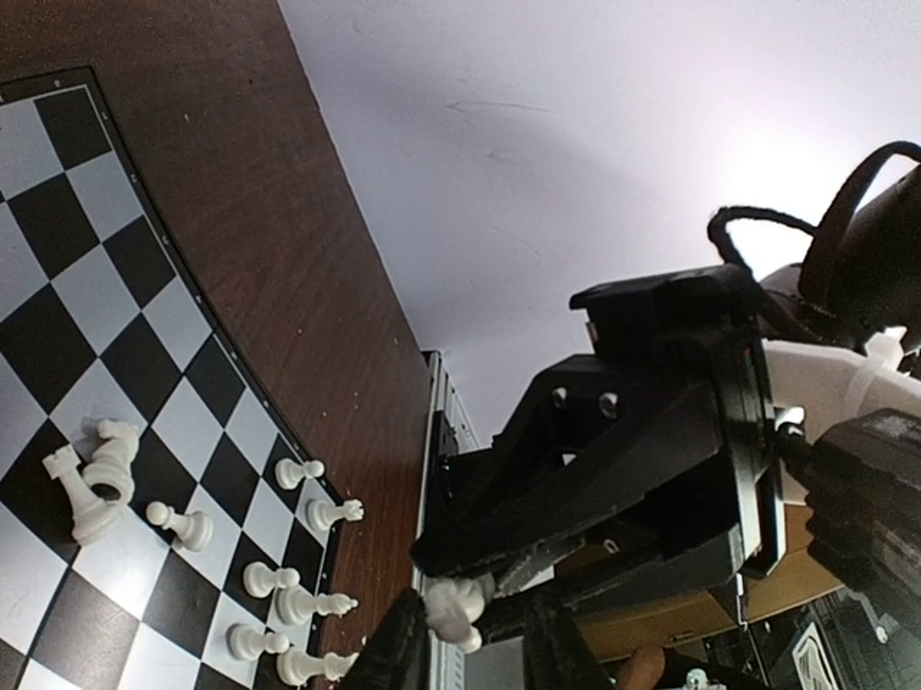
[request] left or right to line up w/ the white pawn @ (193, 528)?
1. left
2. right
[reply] 1
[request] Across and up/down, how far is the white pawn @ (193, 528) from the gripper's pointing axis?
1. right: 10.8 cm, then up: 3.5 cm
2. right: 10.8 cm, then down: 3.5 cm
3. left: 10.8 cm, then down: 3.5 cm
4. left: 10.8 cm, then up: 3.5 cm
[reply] 3
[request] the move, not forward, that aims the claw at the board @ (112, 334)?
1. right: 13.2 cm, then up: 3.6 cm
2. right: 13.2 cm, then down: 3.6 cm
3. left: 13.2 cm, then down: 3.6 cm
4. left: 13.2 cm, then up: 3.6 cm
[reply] 4
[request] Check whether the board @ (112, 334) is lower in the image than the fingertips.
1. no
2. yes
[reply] 1
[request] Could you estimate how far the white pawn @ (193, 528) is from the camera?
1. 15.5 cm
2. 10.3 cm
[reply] 1
